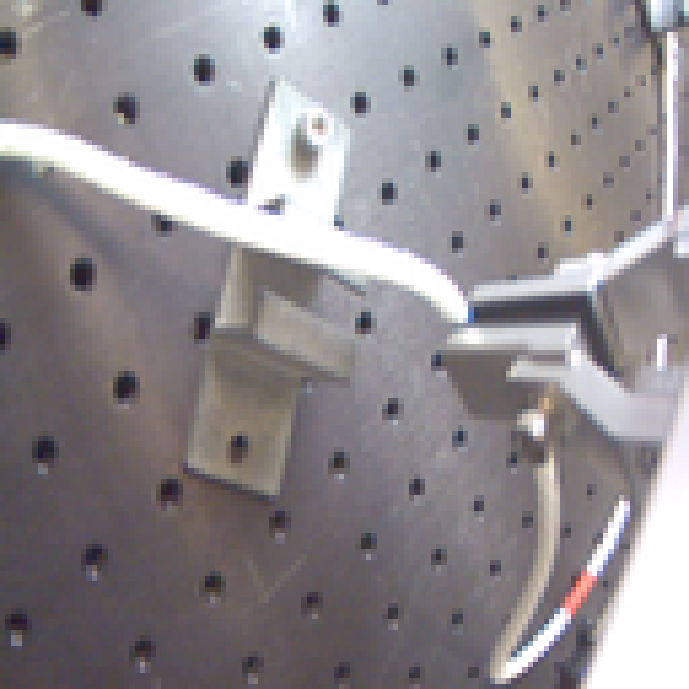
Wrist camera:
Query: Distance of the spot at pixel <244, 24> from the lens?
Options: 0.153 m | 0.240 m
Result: 0.153 m
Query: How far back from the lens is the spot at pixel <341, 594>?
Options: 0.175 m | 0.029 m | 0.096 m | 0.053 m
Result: 0.175 m
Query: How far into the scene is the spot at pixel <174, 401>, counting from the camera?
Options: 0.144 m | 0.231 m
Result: 0.144 m
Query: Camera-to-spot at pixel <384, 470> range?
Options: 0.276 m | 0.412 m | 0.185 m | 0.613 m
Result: 0.185 m
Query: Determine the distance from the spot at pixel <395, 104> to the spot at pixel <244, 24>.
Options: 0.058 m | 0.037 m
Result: 0.058 m
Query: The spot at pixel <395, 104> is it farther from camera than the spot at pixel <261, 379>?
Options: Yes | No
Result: Yes
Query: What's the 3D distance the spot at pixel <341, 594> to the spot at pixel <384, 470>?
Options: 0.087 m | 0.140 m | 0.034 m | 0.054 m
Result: 0.034 m
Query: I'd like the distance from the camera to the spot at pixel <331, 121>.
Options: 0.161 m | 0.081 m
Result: 0.161 m
